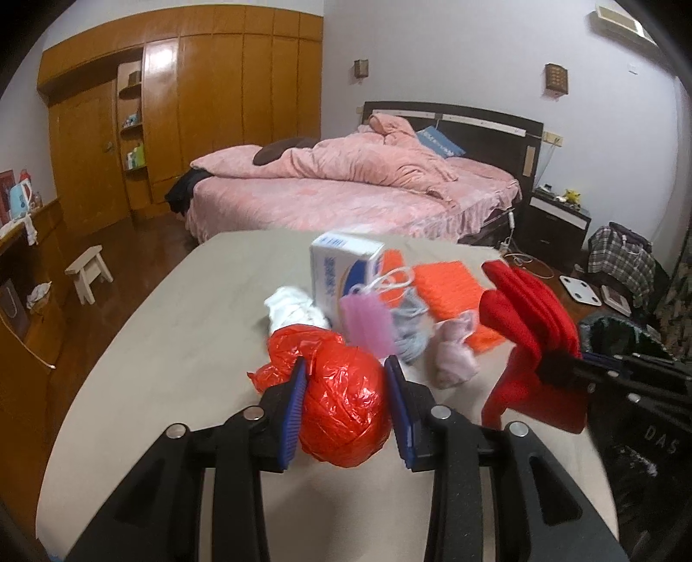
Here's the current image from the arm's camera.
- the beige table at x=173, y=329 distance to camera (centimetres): 27
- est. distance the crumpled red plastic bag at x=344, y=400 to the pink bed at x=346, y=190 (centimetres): 94
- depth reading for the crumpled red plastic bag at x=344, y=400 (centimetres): 10
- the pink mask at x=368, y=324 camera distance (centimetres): 20
